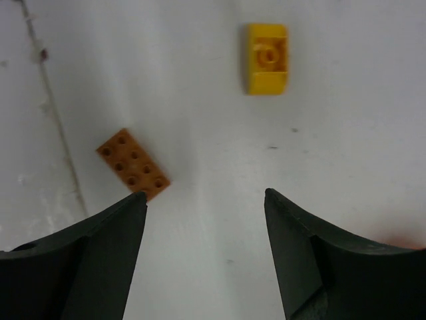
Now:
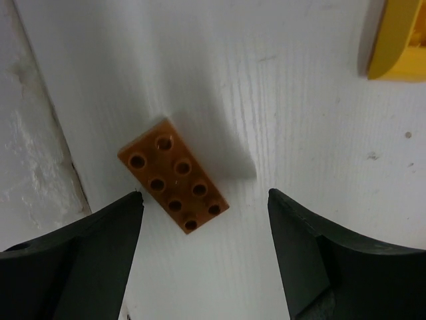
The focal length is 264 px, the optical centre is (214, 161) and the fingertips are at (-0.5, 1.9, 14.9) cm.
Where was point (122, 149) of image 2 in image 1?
[99, 146]
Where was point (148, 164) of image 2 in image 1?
[113, 153]
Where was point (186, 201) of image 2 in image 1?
[139, 178]
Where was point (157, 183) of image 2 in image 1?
[119, 166]
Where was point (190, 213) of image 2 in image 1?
[143, 187]
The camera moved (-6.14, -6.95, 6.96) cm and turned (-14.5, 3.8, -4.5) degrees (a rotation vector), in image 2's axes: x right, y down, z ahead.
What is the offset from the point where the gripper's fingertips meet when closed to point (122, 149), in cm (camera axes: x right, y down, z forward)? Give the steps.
Same point in image 1: (99, 146)
Lens distortion: small
With the camera's turn undone = (99, 146) rotated by (14.5, -3.8, 4.5) degrees = (75, 64)
Parallax in y = 64 - 149 = -85 px
Pixels from centre = 64 - 161 = -97 px
Depth = (focal length * move down - pixels from centre * move ahead) / parallax = (264 * (-6.95) - (-97) * 6.96) / (-85) = (-1834.8 - (-675.12)) / (-85) = -1159.68 / (-85) = 13.6 cm
Right of the camera = (x - centre x) * depth / focal length = (122 - 214) * 13.6 / 264 = -4.7 cm
Down from the camera = (y - centre y) * depth / focal length = (149 - 161) * 13.6 / 264 = -0.6 cm
Offset = (right, down, depth) - fingertips = (-4.7, -0.6, 13.6) - (-0.5, 1.9, 14.9) = (-4.2, -2.5, -1.3) cm
Between the fingers? no
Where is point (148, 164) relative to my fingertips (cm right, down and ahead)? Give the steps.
Same point in image 1: (113, 153)
Lens distortion: small
With the camera's turn undone = (113, 153) rotated by (14.5, -3.8, 4.5) degrees = (91, 73)
Parallax in y = 73 - 164 = -91 px
Pixels from centre = 73 - 161 = -88 px
Depth = (focal length * move down - pixels from centre * move ahead) / parallax = (264 * (-6.95) - (-88) * 6.96) / (-91) = (-1834.8 - (-612.48)) / (-91) = -1222.32 / (-91) = 13.4 cm
Right of the camera = (x - centre x) * depth / focal length = (148 - 214) * 13.4 / 264 = -3.4 cm
Down from the camera = (y - centre y) * depth / focal length = (164 - 161) * 13.4 / 264 = 0.2 cm
Offset = (right, down, depth) - fingertips = (-3.4, 0.2, 13.4) - (-0.5, 1.9, 14.9) = (-2.9, -1.7, -1.5) cm
Between the fingers? no
